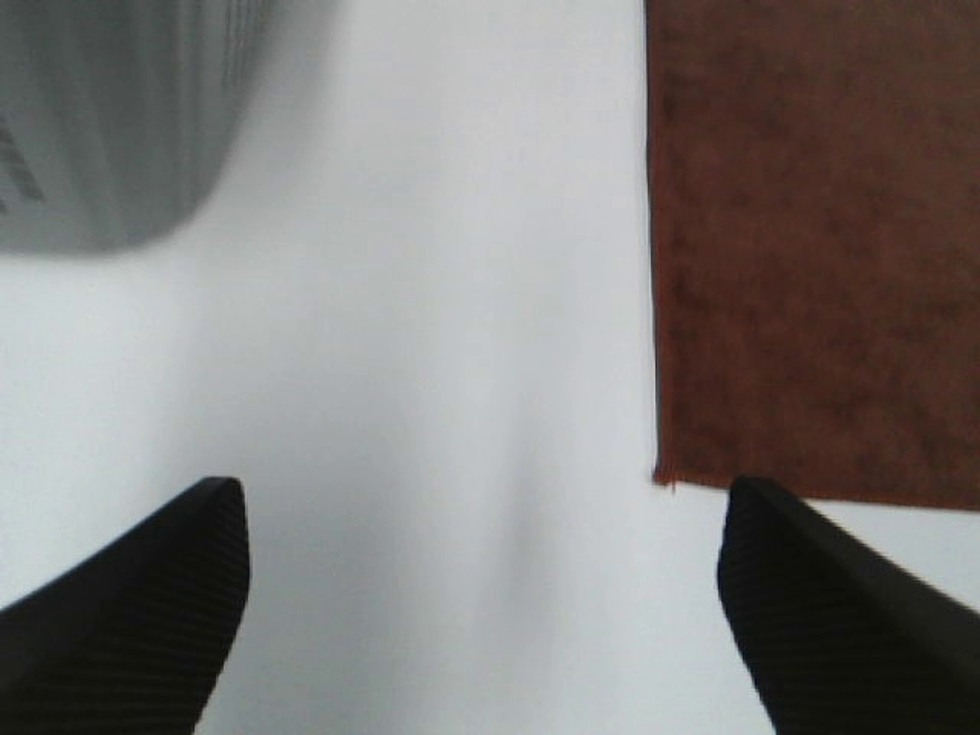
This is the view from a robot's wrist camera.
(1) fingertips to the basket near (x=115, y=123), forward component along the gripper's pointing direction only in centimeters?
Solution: 6 cm
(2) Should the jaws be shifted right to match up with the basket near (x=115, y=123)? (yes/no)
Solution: no
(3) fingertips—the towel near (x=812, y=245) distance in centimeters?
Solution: 30 cm
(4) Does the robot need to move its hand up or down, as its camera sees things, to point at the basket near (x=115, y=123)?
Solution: up
